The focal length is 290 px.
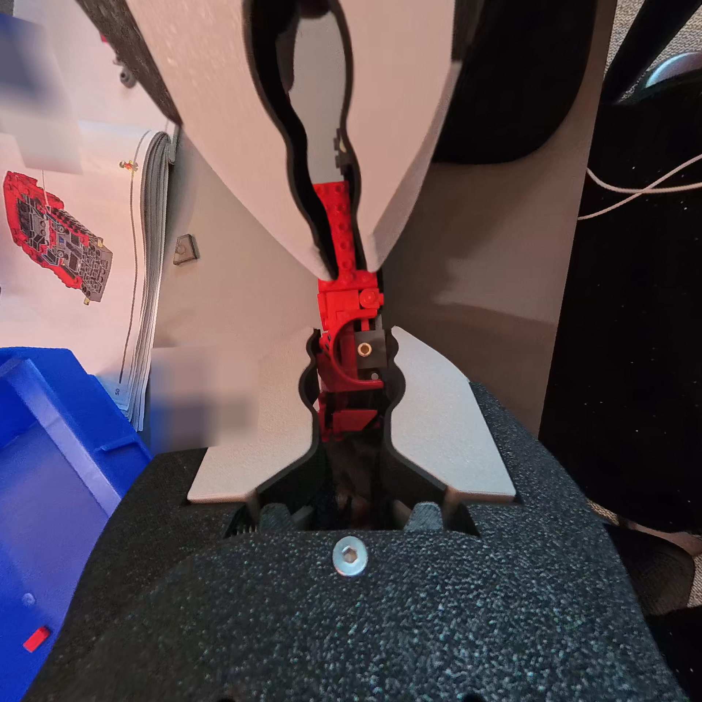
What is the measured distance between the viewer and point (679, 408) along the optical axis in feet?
0.541

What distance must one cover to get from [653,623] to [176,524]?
26.6 centimetres

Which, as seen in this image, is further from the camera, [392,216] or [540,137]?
[540,137]

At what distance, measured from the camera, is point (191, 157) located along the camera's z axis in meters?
0.190

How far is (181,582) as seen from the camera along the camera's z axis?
0.047m

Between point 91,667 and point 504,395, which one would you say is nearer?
point 91,667

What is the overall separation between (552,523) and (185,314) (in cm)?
20.9

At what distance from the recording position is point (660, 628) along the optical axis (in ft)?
0.534

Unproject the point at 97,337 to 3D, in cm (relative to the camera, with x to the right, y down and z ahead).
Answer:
(-16.8, -0.9, 19.6)

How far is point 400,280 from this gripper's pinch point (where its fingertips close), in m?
0.059

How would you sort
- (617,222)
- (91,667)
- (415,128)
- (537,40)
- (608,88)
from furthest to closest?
(608,88) → (617,222) → (537,40) → (415,128) → (91,667)

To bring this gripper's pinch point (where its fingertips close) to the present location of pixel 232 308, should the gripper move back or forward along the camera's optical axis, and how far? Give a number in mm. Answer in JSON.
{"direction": "forward", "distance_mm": 46}

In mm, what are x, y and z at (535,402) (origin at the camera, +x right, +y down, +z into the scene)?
(110, 31, 175)

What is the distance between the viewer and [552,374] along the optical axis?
0.202 metres

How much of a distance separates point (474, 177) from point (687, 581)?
33.3cm

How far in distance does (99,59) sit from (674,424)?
0.419m

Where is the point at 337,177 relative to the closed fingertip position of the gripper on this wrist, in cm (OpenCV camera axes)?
(-0.8, -9.9, 3.8)

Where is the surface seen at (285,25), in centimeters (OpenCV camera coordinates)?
(-1.6, -8.0, 7.3)

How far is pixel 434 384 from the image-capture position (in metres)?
0.093

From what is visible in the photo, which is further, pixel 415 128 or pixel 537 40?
pixel 537 40

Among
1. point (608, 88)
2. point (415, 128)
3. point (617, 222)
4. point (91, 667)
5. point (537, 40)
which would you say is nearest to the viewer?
point (91, 667)

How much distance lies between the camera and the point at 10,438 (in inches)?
7.61

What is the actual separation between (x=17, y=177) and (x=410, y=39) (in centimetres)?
25.0

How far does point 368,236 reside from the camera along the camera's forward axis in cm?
8.7

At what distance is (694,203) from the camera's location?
16.4 centimetres

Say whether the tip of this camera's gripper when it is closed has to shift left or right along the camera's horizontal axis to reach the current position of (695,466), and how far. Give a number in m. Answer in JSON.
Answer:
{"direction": "right", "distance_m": 0.200}

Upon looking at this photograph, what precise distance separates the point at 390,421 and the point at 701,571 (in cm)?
134.6
